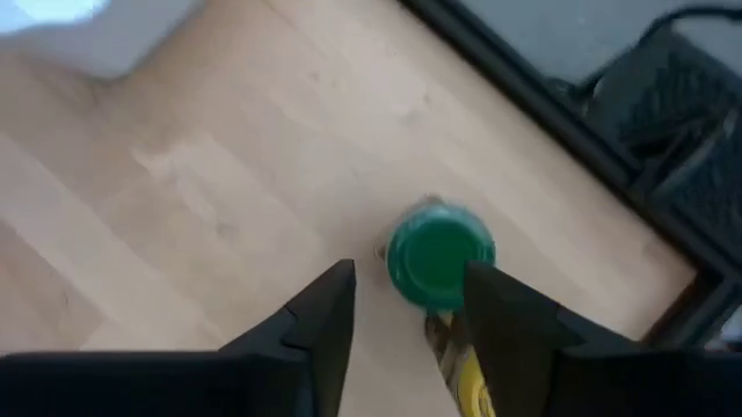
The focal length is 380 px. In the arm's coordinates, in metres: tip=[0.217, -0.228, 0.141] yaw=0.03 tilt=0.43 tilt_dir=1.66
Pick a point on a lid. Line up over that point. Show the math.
Lid: at (442, 238)
Spot straight below the gripper: (401, 264)
Offset right in the image ≈ 0.016 m
Offset up in the image ≈ 0.011 m
Image right, in the arm's axes = (cos(yaw), sin(yaw)) = (cos(0.03), sin(0.03)) = (1.000, 0.030)
Image up, in the arm's axes = (-sin(yaw), cos(yaw)) = (-0.030, 1.000)
Move = offset right * image right + offset up * image up = 0.016 * (1.000, 0.030) + 0.011 * (-0.030, 1.000) = (0.016, 0.011) m
Goal = tip + move = (0.217, -0.228) + (0.016, 0.011) = (0.233, -0.217) m
Length of the move = sqrt(0.016^2 + 0.011^2) = 0.019 m
Lined up before moving (within 0.02 m)? 0.019 < 0.02, so yes
